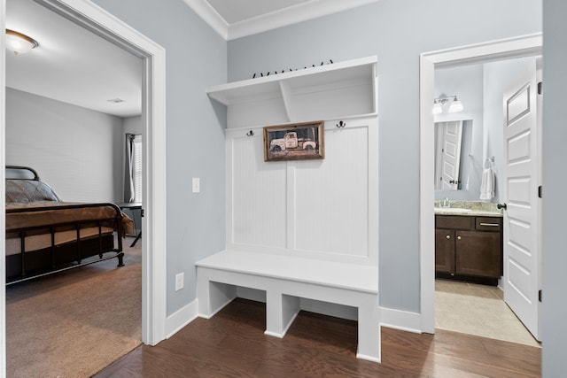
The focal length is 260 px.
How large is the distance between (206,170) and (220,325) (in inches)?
49.1

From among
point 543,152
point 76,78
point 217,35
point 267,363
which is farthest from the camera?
point 76,78

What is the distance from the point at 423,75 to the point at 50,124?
19.2 ft

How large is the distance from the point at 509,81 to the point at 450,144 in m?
1.04

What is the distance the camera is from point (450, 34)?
1.85 m

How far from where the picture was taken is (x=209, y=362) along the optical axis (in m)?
1.61

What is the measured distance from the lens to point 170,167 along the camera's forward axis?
1.91 m

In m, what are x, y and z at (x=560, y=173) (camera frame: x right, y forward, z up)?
(0.60, 0.57, 0.03)

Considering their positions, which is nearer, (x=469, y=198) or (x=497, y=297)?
(x=497, y=297)

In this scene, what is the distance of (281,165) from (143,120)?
43.7 inches

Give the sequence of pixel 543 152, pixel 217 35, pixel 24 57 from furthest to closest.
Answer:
pixel 24 57 > pixel 217 35 > pixel 543 152

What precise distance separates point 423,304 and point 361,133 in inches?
52.9

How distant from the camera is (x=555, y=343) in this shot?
0.59 metres

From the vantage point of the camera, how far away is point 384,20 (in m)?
2.01

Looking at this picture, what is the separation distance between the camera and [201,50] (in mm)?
2217

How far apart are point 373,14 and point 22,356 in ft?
11.1

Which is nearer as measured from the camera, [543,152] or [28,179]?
[543,152]

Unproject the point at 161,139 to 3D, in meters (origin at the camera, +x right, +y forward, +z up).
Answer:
(-0.84, 1.81, 0.34)

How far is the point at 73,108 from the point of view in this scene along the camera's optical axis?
5.00m

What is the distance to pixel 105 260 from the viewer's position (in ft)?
11.3

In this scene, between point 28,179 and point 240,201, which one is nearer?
point 240,201

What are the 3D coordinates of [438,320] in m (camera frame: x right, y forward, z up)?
(1.26, 2.15, -1.07)

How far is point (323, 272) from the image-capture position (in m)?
1.91
